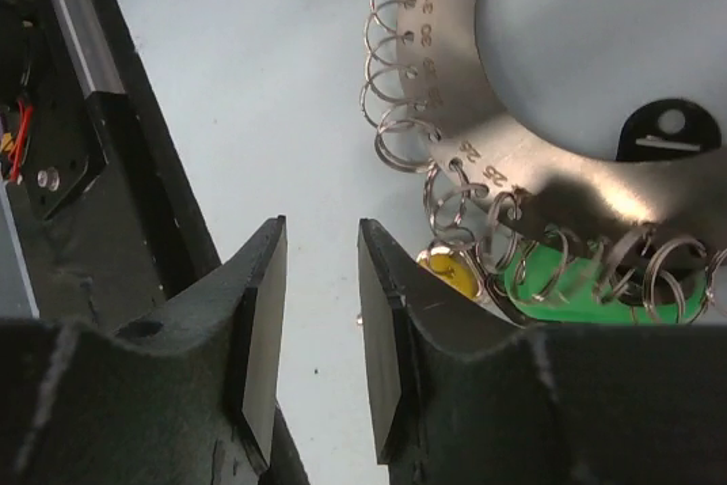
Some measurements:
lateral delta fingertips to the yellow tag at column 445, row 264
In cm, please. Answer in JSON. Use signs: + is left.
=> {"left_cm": -4.0}
